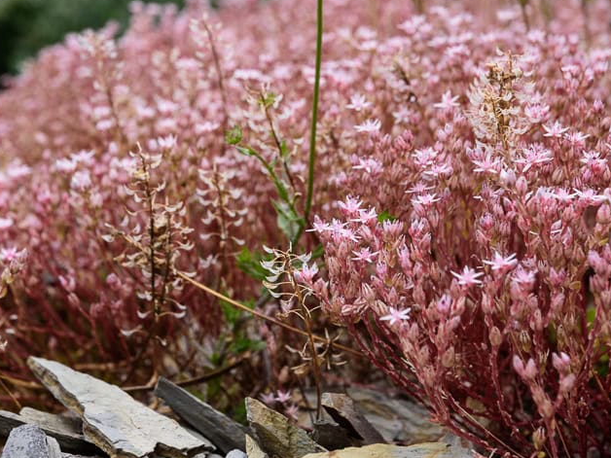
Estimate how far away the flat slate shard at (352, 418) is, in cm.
65.8
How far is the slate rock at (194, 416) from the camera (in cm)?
65.9
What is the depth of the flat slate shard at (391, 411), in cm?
68.6
